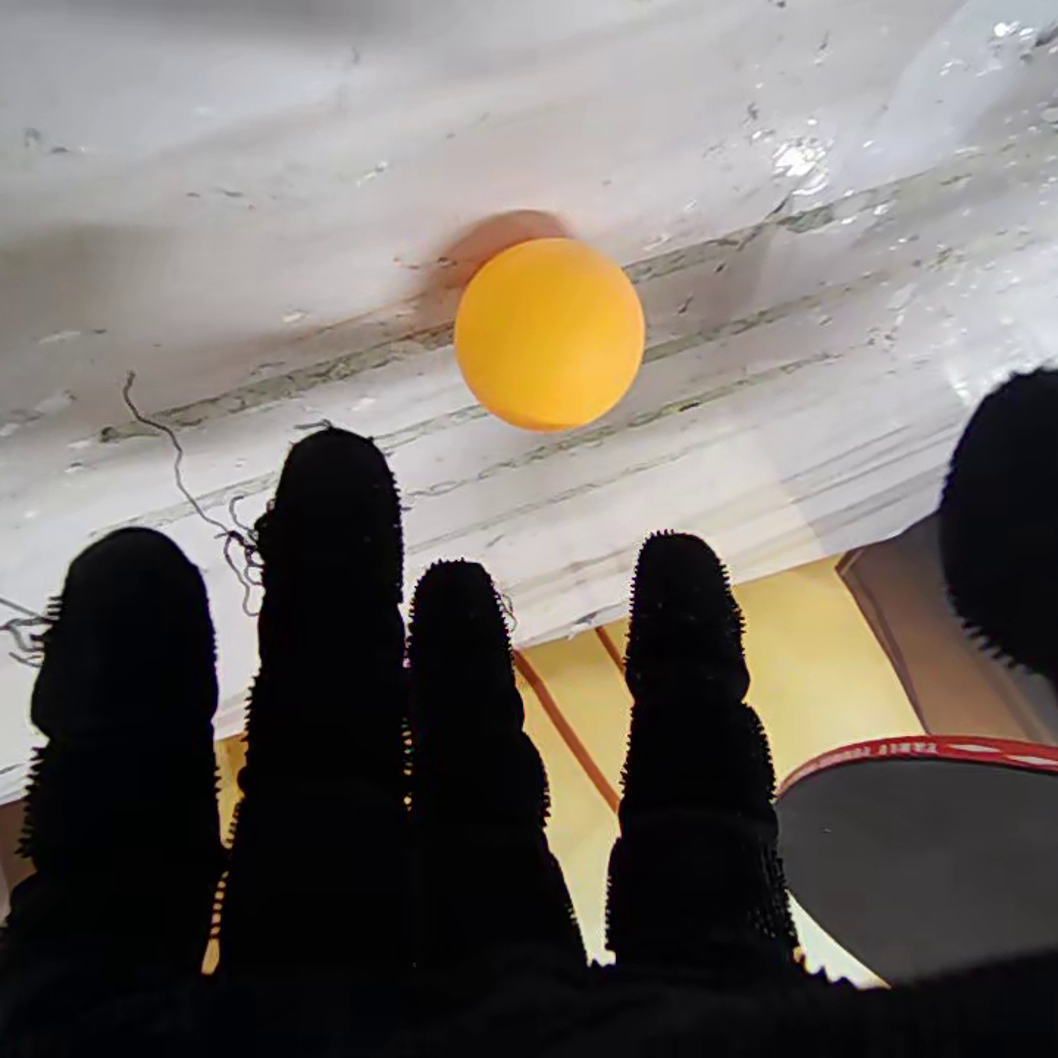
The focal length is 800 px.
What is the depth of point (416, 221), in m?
0.152
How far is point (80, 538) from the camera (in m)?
0.202
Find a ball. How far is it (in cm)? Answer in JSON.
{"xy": [551, 332], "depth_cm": 15.4}
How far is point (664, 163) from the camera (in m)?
0.167
